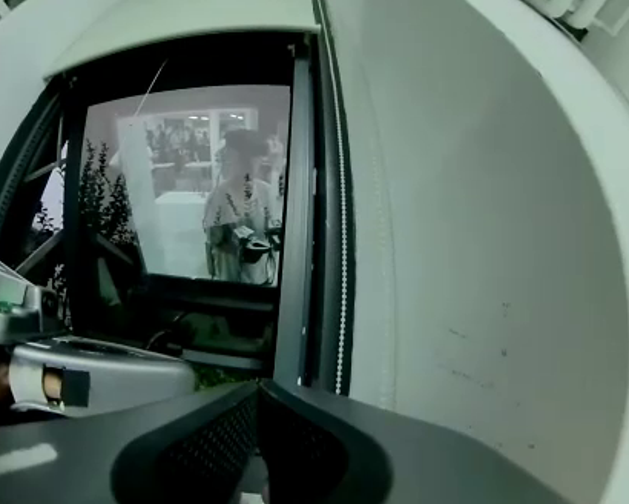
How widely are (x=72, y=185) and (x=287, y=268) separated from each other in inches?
27.05

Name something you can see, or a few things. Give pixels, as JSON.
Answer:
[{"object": "beaded strand", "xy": [342, 209]}, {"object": "bead chain", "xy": [344, 254]}, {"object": "white band", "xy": [201, 16]}]

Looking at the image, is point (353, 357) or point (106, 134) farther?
point (106, 134)

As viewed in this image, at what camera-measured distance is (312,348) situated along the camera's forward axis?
0.275 m

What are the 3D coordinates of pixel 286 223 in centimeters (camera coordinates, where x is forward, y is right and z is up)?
(31.0, -3.7, 3.8)

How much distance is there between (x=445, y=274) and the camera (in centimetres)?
12.2

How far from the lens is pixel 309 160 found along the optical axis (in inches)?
13.70

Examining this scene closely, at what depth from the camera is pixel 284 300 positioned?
281mm

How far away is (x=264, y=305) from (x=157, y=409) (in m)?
0.831

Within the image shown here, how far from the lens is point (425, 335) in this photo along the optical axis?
0.133 metres

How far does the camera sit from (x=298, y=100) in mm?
387

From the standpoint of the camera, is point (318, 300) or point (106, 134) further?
point (106, 134)

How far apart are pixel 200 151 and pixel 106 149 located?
0.291 m

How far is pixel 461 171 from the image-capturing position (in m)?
0.117

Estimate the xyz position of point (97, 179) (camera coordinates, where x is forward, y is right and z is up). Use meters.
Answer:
(0.487, -0.620, 0.236)

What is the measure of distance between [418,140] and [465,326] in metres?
0.125

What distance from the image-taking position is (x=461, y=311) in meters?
0.109

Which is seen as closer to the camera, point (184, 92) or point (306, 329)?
point (306, 329)
